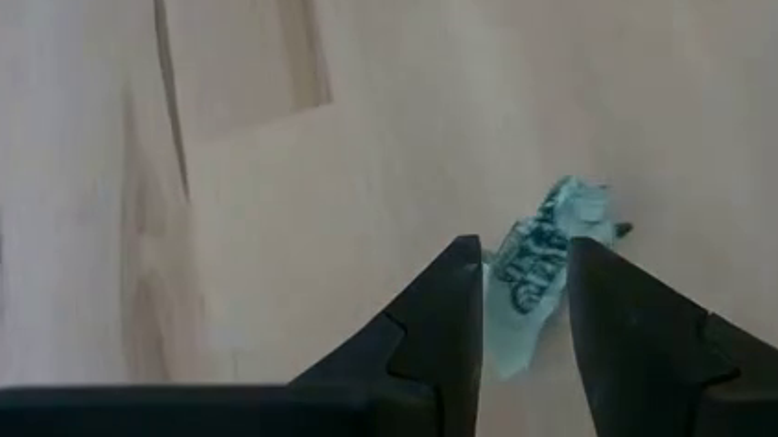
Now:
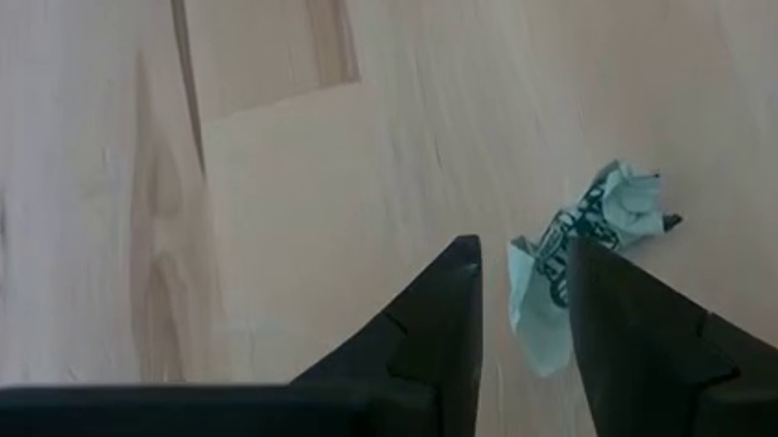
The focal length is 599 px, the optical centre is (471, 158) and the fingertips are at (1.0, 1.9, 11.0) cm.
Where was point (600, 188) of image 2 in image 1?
[553, 200]
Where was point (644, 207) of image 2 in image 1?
[595, 216]
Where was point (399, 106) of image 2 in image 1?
[370, 126]
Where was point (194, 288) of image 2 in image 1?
[180, 304]
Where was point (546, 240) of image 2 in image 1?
[504, 249]
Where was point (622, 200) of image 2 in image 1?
[574, 210]
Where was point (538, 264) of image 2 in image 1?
[497, 271]
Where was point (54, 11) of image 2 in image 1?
[46, 43]
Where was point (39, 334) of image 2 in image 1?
[37, 350]
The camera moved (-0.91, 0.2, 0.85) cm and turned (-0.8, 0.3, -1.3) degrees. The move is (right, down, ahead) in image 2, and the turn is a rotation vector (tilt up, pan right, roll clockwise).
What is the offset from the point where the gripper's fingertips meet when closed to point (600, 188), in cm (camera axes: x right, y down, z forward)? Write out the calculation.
Same point in image 1: (553, 200)
Lens distortion: small
Corrected for the turn = (553, 200) rotated by (0.8, -0.3, 1.3) degrees = (549, 193)
Disparity in x = 549 - 600 = -51 px
Pixels from centre = 549 - 471 = 78 px
Depth = (focal length * move right - pixels from centre * move ahead) / disparity = (599 * (-0.91) - 78 * 0.85) / (-51) = (-545.09 - 66.3) / (-51) = -611.39 / (-51) = 12.0 cm
Right of the camera = (x - centre x) * depth / focal length = (600 - 471) * 12.0 / 599 = 2.6 cm
Down from the camera = (y - centre y) * depth / focal length = (188 - 158) * 12.0 / 599 = 0.6 cm
From the fingertips = (right, down, depth) - fingertips = (2.6, 0.6, 12.0) - (1.0, 1.9, 11.0) = (1.6, -1.3, 1.0) cm
Between the fingers? maybe
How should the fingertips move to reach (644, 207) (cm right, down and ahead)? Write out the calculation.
Same point in image 1: (595, 216)
Lens distortion: small
Corrected for the turn = (595, 216) rotated by (0.8, -0.3, 1.3) degrees = (590, 210)
Disparity in x = 590 - 644 = -54 px
Pixels from centre = 590 - 471 = 119 px
Depth = (focal length * move right - pixels from centre * move ahead) / disparity = (599 * (-0.91) - 119 * 0.85) / (-54) = (-545.09 - 101.15) / (-54) = -646.24 / (-54) = 12.0 cm
Right of the camera = (x - centre x) * depth / focal length = (644 - 471) * 12.0 / 599 = 3.5 cm
Down from the camera = (y - centre y) * depth / focal length = (207 - 158) * 12.0 / 599 = 1.0 cm
From the fingertips = (right, down, depth) - fingertips = (3.5, 1.0, 12.0) - (1.0, 1.9, 11.0) = (2.5, -0.9, 1.0) cm
Between the fingers? maybe
